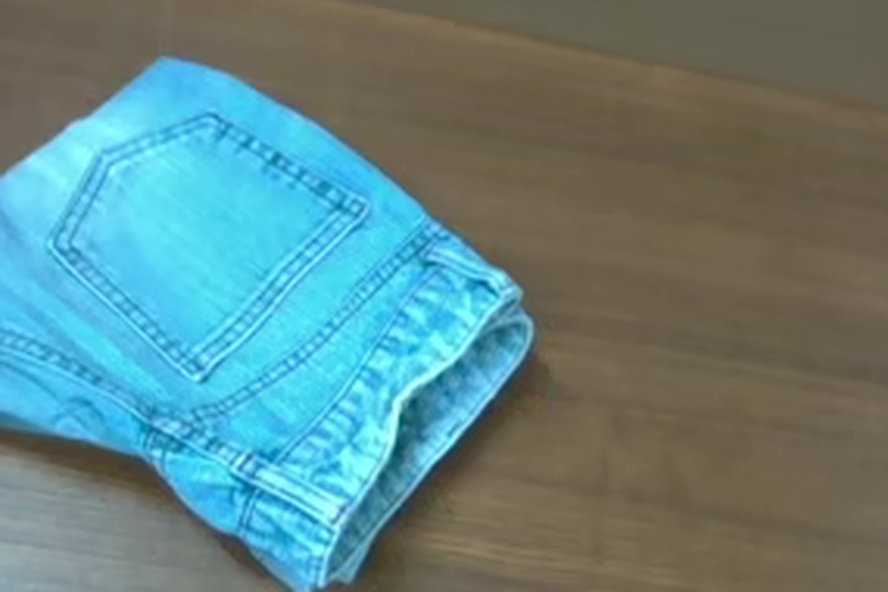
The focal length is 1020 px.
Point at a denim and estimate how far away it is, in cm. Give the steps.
Location: (194, 300)
Edges: (1, 178), (413, 487)
Size in pixels = sqrt((413 - 1)^2 + (487 - 178)^2) = 515 px
True size: about 26.5 cm
Distance = focal length * true size / size in pixels = 1020 * 26.5 / 515 = 52.5 cm
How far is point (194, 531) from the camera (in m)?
0.47
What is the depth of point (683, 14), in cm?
64.9
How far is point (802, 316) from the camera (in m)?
0.59
